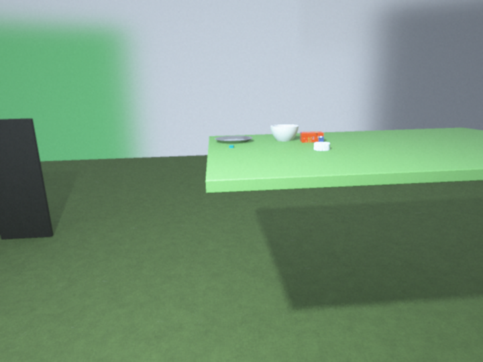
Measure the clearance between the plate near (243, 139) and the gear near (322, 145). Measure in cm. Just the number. 27.2
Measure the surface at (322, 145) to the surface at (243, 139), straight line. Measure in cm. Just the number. 38.7
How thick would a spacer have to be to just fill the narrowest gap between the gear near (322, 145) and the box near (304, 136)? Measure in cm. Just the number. 13.5
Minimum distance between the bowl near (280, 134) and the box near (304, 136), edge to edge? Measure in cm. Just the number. 1.3
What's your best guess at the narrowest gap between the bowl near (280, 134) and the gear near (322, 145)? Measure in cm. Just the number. 17.9
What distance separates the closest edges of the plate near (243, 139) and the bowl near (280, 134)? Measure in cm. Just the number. 7.8
